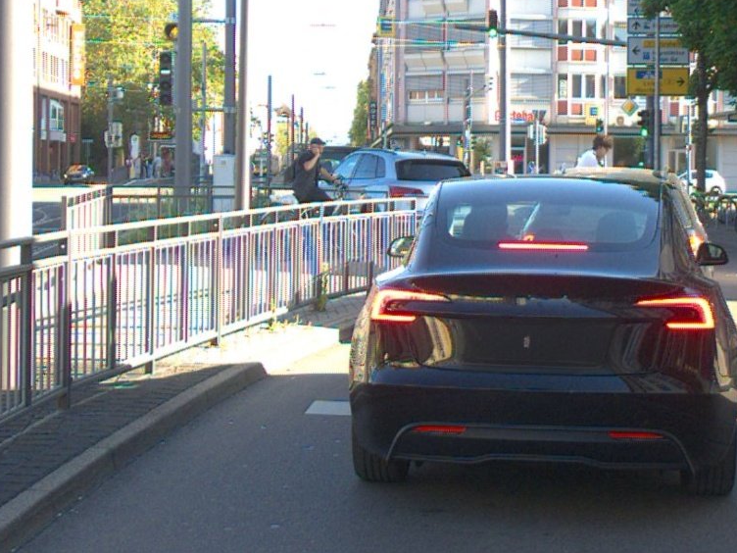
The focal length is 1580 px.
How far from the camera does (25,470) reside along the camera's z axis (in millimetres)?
7270

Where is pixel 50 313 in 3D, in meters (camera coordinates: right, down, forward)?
(-1.70, 0.18, 8.59)

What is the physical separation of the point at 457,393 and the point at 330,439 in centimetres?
201

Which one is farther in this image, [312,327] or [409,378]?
[312,327]

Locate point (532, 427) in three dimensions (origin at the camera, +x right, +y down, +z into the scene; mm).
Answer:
(703, 617, 6813)

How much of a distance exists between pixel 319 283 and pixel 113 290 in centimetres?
493

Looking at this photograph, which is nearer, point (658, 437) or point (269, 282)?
point (658, 437)

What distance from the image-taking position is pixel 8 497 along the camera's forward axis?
6.72 m

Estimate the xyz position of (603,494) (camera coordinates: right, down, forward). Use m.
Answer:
(1.06, 0.94, 7.19)

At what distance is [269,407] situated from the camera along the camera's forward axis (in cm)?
984

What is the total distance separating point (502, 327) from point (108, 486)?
2.01 metres

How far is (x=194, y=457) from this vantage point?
330 inches

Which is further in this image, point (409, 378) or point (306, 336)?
point (306, 336)

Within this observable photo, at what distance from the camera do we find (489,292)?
6.99m

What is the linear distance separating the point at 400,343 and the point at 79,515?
1550 mm

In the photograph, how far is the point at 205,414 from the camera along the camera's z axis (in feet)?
31.3

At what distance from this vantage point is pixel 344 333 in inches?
523

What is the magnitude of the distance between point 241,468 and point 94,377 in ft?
5.46

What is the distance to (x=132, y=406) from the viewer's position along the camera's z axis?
9.17 metres

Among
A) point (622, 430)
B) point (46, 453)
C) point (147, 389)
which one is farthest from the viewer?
point (147, 389)

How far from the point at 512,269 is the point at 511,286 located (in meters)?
0.09

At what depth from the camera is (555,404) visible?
679cm

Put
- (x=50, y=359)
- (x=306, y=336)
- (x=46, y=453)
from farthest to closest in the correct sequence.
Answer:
(x=306, y=336)
(x=50, y=359)
(x=46, y=453)
